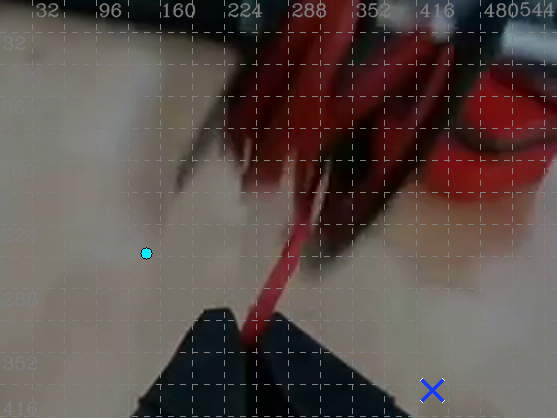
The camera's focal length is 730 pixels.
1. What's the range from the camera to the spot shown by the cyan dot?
37cm from the camera.
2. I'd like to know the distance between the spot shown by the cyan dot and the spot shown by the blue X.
Close to 15cm.
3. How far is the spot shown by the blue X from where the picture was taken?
I'd estimate 34cm.
